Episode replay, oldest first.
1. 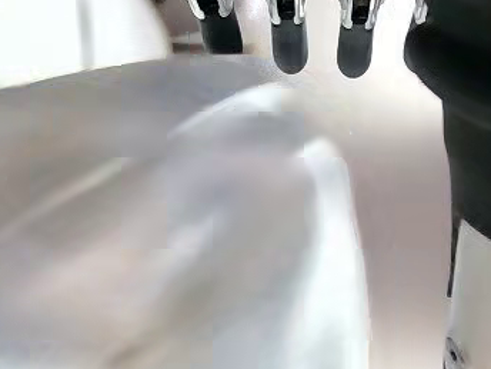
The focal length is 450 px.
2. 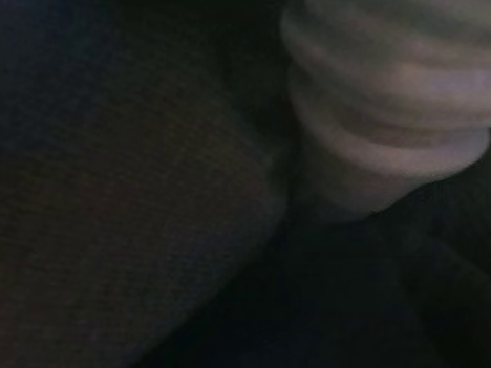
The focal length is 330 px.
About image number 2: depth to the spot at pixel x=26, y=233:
0.08 m
